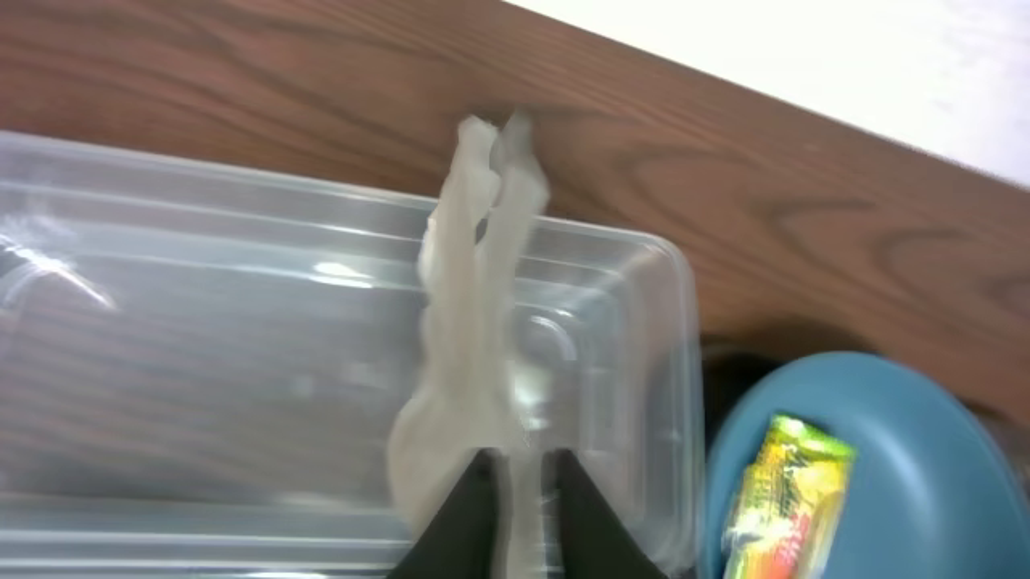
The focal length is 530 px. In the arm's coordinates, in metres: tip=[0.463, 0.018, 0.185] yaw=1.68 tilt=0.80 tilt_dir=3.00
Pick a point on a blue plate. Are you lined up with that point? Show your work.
Blue plate: pixel (935, 521)
Spot straight below the gripper: (425, 465)
Offset right in the image ≈ 0.290 m
Offset up in the image ≈ -0.031 m
Image right, in the arm's axes = (cos(yaw), sin(yaw)) = (cos(1.68), sin(1.68)) = (-0.109, 0.994)
Image up, in the arm's axes = (-sin(yaw), cos(yaw)) = (-0.994, -0.109)
Move = offset right * image right + offset up * image up = 0.290 * (-0.109, 0.994) + (-0.031) * (-0.994, -0.109) = (-0.001, 0.292) m
Goal = tip + move = (0.463, 0.018) + (-0.001, 0.292) = (0.462, 0.310) m
Distance to move = sqrt((-0.001)^2 + 0.292^2) = 0.292 m
Lined up (within 0.02 m)? 0.292 >= 0.02, so no
